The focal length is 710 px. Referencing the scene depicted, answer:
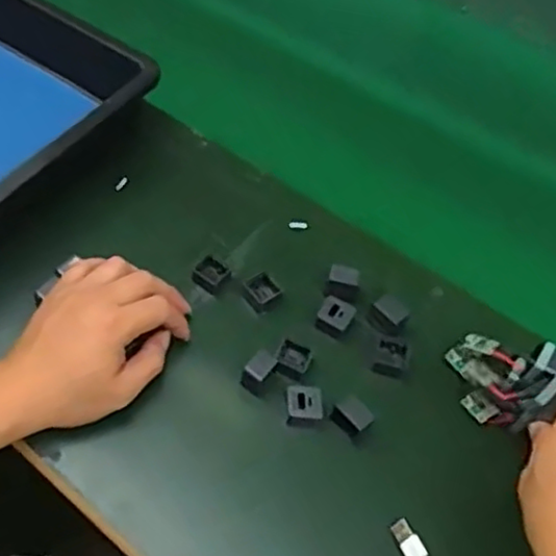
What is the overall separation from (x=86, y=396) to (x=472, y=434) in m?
0.279

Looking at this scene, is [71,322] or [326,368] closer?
[71,322]

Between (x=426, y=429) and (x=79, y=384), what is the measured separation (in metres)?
0.251

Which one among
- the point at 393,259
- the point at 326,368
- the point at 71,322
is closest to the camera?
the point at 71,322

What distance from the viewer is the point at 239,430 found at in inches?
21.05

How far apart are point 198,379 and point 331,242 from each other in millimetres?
181

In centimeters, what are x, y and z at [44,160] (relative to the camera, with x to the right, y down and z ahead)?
(-19.2, -9.6, 54.7)

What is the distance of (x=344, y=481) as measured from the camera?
52.2 cm

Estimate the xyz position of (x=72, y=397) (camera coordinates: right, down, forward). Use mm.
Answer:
(-143, 81, 471)

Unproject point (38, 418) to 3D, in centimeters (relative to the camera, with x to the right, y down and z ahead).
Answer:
(-16.5, 9.5, 46.4)

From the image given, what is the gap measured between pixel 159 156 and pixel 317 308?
8.42 inches

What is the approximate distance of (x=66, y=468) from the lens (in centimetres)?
49.4

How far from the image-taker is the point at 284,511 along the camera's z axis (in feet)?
1.690

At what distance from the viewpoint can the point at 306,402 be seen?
534mm

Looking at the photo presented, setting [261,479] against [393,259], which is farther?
[393,259]

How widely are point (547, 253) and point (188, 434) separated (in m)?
0.603

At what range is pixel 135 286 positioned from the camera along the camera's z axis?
51.6 centimetres

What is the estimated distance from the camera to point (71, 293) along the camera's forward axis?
0.502 m

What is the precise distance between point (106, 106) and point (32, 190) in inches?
4.21

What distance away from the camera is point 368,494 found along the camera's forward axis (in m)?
0.517

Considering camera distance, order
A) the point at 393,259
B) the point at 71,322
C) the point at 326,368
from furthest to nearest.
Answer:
the point at 393,259 > the point at 326,368 > the point at 71,322

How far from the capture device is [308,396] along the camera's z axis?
1.755ft

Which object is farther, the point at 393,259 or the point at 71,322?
the point at 393,259
